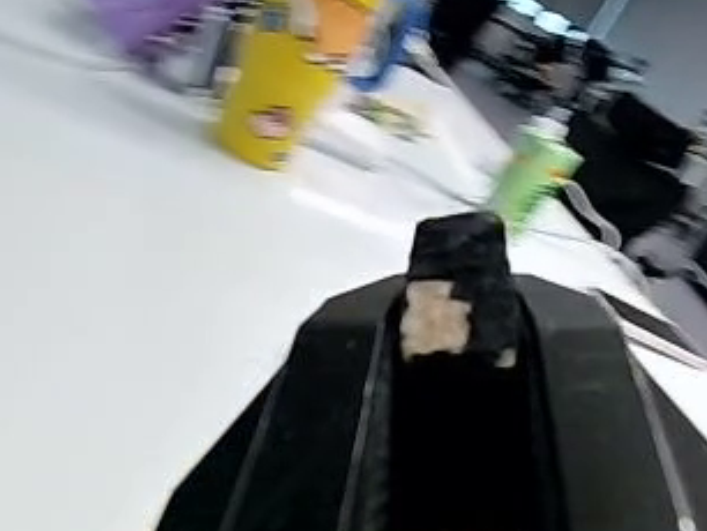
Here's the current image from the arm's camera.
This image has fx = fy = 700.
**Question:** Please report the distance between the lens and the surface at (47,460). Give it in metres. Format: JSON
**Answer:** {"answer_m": 0.261}

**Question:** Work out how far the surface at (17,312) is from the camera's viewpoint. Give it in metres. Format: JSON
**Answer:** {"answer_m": 0.315}

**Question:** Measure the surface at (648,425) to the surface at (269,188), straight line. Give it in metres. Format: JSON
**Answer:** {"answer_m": 0.517}

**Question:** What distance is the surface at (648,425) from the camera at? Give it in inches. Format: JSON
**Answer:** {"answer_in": 2.4}

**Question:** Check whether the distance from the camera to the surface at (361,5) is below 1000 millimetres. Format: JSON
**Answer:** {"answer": true}

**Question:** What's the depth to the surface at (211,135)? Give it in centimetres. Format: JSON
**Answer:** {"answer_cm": 59.6}

